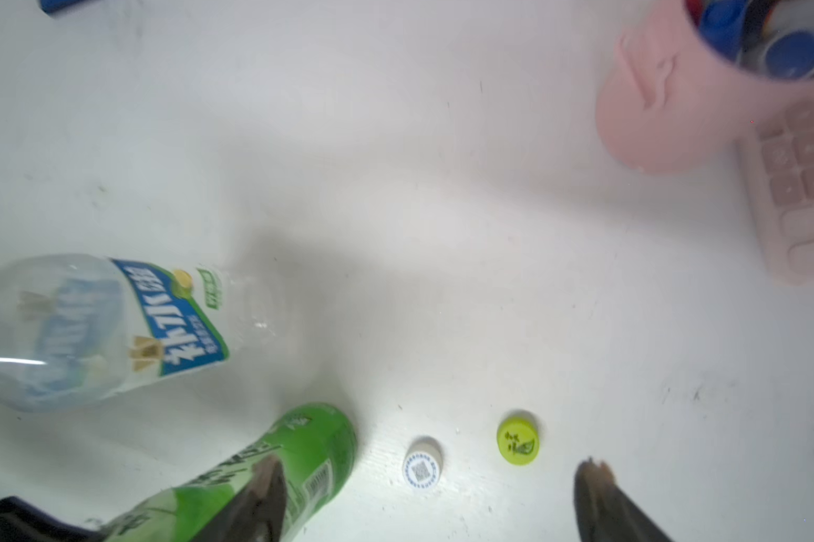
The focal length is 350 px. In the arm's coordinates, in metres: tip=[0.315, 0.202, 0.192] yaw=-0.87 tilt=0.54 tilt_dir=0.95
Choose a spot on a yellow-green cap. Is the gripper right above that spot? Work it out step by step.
Yellow-green cap: pixel (518, 440)
Where the gripper would land: (461, 365)
Offset right in the picture ≈ 0.042 m
Offset up in the picture ≈ -0.048 m
Picture right, in the arm's axes = (cos(yaw), sin(yaw)) = (cos(-0.87), sin(-0.87)) = (0.645, -0.764)
Picture up, in the arm's axes = (-sin(yaw), cos(yaw)) = (0.764, 0.645)
Move = offset right × picture right + offset up × picture up = 0.042 × (0.645, -0.764) + (-0.048) × (0.764, 0.645) = (-0.010, -0.063) m
Target = tip + move = (0.315, 0.202) + (-0.010, -0.063) = (0.305, 0.139) m
Length of the move = √((-0.010)² + (-0.063)²) = 0.064 m
Lined up (within 0.02 m)? 0.064 ≥ 0.02, so no
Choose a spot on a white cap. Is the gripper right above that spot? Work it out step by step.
White cap: pixel (423, 469)
Where the gripper would land: (461, 365)
Offset right in the picture ≈ -0.029 m
Offset up in the picture ≈ -0.073 m
Picture right, in the arm's axes = (cos(yaw), sin(yaw)) = (cos(-0.87), sin(-0.87)) = (0.645, -0.764)
Picture up, in the arm's axes = (-sin(yaw), cos(yaw)) = (0.764, 0.645)
Move = offset right × picture right + offset up × picture up = -0.029 × (0.645, -0.764) + (-0.073) × (0.764, 0.645) = (-0.074, -0.025) m
Target = tip + move = (0.315, 0.202) + (-0.074, -0.025) = (0.241, 0.177) m
Length of the move = √((-0.074)² + (-0.025)²) = 0.078 m
Lined up (within 0.02 m)? 0.078 ≥ 0.02, so no
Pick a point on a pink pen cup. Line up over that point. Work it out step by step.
Pink pen cup: pixel (680, 93)
Where the gripper would land: (461, 365)
Offset right in the picture ≈ 0.119 m
Offset up in the picture ≈ 0.148 m
Picture right, in the arm's axes = (cos(yaw), sin(yaw)) = (cos(-0.87), sin(-0.87)) = (0.645, -0.764)
Picture up, in the arm's axes = (-sin(yaw), cos(yaw)) = (0.764, 0.645)
Move = offset right × picture right + offset up × picture up = 0.119 × (0.645, -0.764) + 0.148 × (0.764, 0.645) = (0.190, 0.005) m
Target = tip + move = (0.315, 0.202) + (0.190, 0.005) = (0.505, 0.207) m
Length of the move = √(0.190² + 0.005²) = 0.190 m
Lined up before moving (within 0.02 m)? 0.190 ≥ 0.02, so no
